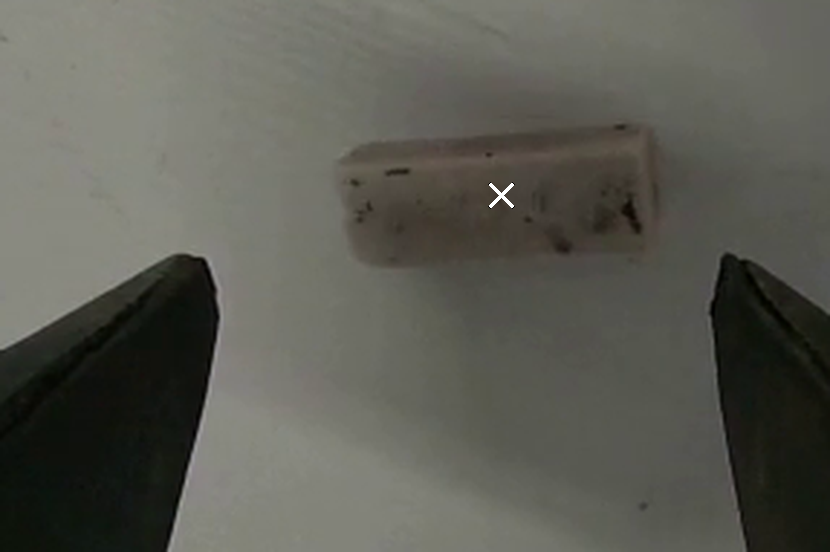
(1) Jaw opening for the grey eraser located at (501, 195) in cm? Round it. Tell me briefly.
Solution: Maybe 2 cm.
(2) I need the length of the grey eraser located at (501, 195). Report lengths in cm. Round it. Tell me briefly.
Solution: close to 5 cm
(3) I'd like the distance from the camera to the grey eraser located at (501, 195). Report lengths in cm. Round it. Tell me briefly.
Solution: Approximately 19 cm.
